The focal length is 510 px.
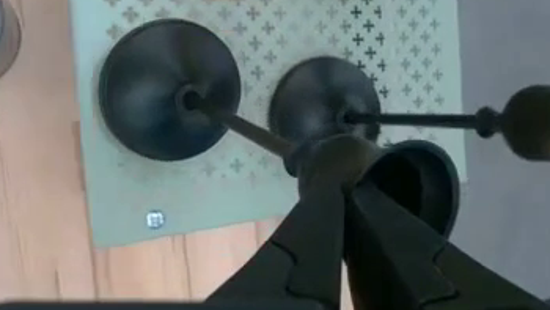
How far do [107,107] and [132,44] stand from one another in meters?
0.031

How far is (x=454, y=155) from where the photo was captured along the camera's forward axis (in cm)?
32.6

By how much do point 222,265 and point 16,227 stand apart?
157 mm

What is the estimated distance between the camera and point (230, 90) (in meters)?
0.256

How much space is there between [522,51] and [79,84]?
1.597 m

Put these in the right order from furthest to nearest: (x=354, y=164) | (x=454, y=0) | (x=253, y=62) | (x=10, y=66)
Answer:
(x=10, y=66) > (x=454, y=0) > (x=253, y=62) > (x=354, y=164)

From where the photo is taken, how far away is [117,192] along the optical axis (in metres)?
0.255

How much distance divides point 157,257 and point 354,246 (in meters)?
0.350

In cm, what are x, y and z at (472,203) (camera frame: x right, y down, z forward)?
(58.3, 14.2, 151.2)

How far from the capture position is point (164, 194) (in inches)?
10.38

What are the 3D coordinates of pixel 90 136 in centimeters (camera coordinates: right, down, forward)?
(-8.7, -0.9, 24.7)

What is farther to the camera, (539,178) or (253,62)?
(539,178)

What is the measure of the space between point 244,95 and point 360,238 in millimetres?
198

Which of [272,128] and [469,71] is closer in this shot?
[272,128]

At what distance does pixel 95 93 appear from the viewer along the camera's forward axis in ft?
0.806

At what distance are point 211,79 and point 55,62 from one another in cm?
18.4

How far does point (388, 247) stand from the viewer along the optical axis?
72 mm

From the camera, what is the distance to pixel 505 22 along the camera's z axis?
152.0 centimetres

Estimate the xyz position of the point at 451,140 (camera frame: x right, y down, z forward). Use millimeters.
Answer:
(112, -9, 322)

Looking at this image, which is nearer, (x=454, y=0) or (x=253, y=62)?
(x=253, y=62)

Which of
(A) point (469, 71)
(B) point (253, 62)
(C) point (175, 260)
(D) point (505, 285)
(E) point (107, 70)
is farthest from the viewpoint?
(A) point (469, 71)

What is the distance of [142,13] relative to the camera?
0.249 metres

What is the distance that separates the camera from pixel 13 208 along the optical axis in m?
0.375
